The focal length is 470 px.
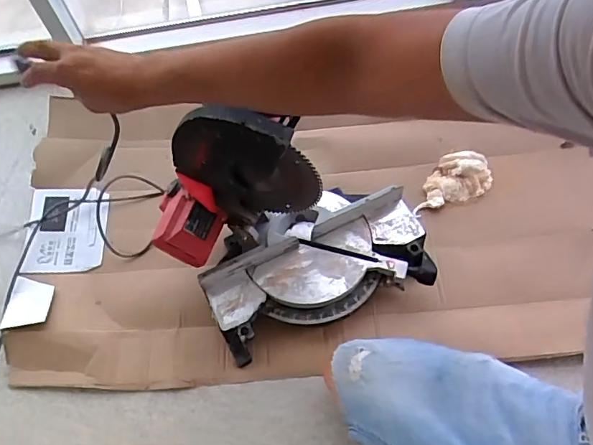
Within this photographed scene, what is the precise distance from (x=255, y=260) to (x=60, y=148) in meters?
0.575

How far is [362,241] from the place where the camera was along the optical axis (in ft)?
3.004

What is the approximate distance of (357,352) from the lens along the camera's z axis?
0.757 meters

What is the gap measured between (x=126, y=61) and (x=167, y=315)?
573 mm

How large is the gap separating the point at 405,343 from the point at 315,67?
469mm

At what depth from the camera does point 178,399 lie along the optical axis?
0.877 m

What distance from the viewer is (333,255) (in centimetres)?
91.0

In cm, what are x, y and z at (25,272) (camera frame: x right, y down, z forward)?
(-57.7, 10.7, 98.8)

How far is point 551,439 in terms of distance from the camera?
0.529 meters

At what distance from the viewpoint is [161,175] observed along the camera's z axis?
1169 millimetres

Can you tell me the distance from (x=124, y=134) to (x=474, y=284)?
84.0cm

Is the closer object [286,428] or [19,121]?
[286,428]

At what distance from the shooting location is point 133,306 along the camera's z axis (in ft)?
3.170

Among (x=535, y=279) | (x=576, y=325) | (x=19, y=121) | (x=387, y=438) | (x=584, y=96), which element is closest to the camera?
(x=584, y=96)

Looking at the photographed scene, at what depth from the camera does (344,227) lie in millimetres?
933

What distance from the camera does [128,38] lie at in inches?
48.07

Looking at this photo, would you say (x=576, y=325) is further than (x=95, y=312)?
No

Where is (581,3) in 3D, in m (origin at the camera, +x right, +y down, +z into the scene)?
(0.169, -0.129, 0.285)

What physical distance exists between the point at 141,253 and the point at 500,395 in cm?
75.3

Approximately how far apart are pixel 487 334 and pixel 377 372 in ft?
0.875

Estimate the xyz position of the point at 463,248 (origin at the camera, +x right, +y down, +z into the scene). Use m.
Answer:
(0.339, 0.054, 0.961)

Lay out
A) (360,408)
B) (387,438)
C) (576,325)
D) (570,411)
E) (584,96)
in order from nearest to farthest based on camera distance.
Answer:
(584,96) < (570,411) < (387,438) < (360,408) < (576,325)

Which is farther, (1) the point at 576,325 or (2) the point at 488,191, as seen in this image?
(2) the point at 488,191
